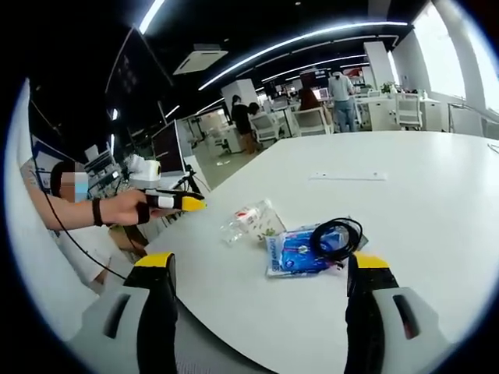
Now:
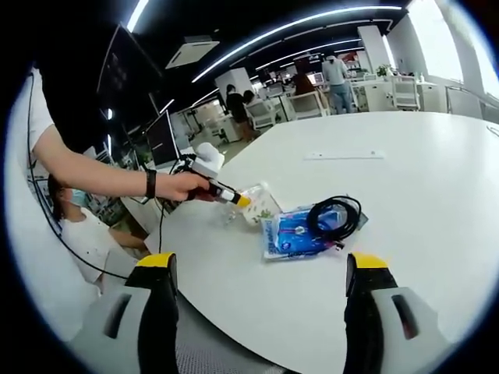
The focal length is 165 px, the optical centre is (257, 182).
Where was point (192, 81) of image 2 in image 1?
[199, 89]
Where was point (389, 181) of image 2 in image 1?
[390, 204]
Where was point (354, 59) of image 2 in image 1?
[359, 75]
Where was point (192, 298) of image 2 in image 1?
[195, 309]
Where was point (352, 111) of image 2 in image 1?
[355, 129]
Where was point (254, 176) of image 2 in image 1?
[258, 192]
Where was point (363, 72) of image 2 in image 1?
[367, 88]
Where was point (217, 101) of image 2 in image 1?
[221, 111]
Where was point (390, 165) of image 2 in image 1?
[391, 187]
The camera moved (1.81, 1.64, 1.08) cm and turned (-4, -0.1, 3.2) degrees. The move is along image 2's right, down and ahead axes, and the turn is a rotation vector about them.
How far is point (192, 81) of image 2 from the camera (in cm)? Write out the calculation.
Match in image 1: (199, 89)
Lens distortion: too large to triangulate
Depth by eye: about 418.4 cm
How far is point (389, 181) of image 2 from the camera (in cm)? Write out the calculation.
Match in image 1: (390, 204)
Lens distortion: too large to triangulate
Depth by eye: about 31.9 cm
